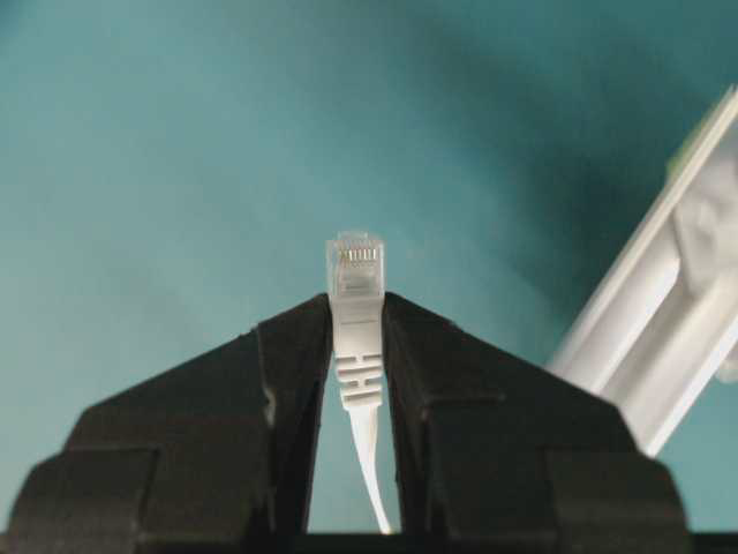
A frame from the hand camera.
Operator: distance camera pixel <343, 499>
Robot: Depth: 0.224m.
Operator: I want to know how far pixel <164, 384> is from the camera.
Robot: Somewhere near 0.088m.
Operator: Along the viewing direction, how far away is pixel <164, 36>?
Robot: The camera is 0.235m from pixel <164, 36>.
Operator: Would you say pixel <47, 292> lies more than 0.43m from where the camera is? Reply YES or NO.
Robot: NO
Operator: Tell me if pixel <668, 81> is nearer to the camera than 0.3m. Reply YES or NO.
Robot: YES
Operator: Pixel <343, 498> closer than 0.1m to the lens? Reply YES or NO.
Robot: NO
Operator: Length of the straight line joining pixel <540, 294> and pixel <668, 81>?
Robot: That's roughly 0.066m.
